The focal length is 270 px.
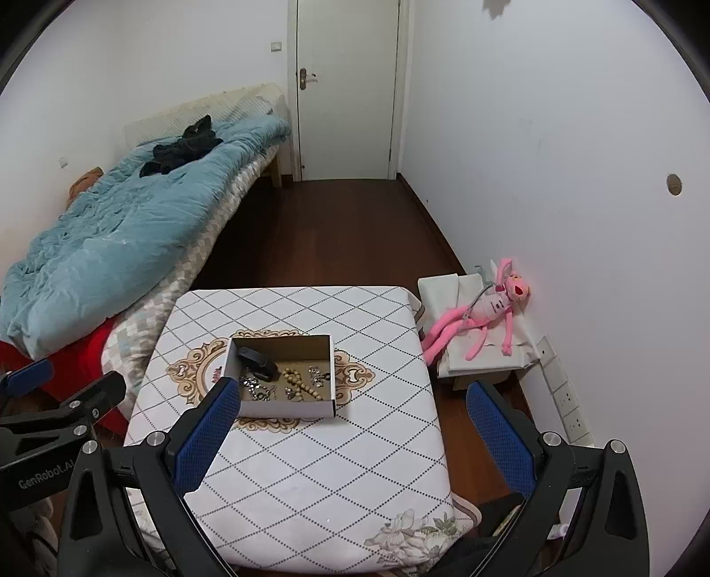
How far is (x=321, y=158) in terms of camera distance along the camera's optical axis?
215.6cm

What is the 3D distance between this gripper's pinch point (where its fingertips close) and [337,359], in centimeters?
38.2

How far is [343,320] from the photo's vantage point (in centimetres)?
57.3

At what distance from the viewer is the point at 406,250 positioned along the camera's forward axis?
1.548 metres

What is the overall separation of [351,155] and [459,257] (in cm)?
144.7

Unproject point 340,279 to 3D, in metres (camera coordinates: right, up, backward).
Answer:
(-0.060, 0.111, -1.356)

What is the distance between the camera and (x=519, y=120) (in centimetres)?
66.0

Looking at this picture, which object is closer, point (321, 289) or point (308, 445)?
point (308, 445)

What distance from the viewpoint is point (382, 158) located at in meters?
2.194

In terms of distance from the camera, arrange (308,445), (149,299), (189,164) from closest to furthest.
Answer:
(308,445), (149,299), (189,164)

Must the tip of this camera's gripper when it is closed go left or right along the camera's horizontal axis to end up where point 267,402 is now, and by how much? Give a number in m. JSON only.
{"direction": "left", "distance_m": 0.125}

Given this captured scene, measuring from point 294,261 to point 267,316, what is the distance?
3.005 feet

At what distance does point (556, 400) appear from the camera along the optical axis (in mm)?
628

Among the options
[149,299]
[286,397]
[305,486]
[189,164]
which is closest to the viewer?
[305,486]

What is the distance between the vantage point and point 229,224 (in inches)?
68.05

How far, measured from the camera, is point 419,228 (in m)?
1.739

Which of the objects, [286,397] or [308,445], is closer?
[308,445]

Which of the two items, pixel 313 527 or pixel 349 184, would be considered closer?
pixel 313 527

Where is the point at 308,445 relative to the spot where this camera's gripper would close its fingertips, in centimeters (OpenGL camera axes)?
(-7.0, -19.0, -25.5)

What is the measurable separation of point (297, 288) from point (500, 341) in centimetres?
68.7

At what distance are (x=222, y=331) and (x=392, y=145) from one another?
7.254 ft

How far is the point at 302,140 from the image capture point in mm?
2013

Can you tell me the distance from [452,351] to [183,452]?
840mm

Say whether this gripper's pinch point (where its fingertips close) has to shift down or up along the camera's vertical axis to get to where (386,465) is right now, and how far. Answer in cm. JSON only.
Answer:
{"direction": "down", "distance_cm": 21.4}

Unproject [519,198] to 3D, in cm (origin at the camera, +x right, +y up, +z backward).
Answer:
(58.0, 35.9, -77.3)

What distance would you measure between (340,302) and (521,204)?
2.343ft

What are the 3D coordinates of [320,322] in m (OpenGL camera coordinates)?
(-0.067, -0.043, -0.567)
